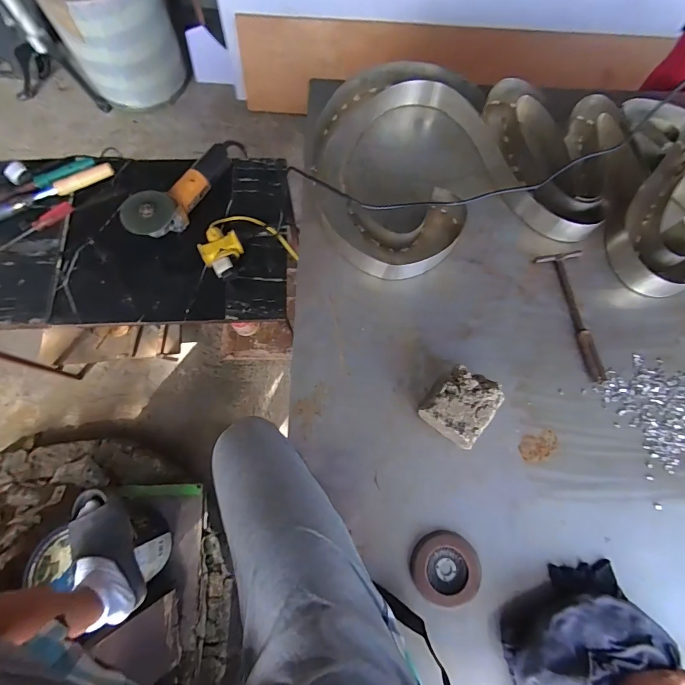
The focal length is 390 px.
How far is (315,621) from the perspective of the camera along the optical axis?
0.407 metres

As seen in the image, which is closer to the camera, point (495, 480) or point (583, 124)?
point (495, 480)

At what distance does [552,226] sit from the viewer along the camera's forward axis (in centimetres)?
70.1

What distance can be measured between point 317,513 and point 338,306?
12.37 inches

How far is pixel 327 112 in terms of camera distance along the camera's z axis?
28.95 inches

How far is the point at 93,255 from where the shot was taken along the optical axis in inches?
33.65

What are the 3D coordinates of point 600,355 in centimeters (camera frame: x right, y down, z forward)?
(41.7, 2.0, 62.8)

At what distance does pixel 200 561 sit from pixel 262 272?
83.9cm

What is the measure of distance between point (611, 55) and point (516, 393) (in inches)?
61.15

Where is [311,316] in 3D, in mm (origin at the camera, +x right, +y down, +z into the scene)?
(-50, -42, 630)

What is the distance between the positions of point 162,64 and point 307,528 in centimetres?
186.9

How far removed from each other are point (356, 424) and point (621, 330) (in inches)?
18.48

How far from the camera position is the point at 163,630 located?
39.11 inches

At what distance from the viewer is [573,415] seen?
60.0cm

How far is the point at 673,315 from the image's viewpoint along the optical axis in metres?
0.661

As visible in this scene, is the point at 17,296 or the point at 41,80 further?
the point at 41,80

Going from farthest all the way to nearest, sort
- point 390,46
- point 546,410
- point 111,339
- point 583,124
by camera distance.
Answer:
point 390,46, point 111,339, point 583,124, point 546,410

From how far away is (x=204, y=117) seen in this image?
5.687 ft

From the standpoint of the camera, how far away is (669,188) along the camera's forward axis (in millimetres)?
743

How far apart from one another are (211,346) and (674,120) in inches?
53.39

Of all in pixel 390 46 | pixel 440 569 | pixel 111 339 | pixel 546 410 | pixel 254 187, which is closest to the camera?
pixel 440 569

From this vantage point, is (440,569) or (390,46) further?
(390,46)

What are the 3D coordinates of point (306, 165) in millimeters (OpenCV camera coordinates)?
(-66, -330, 723)
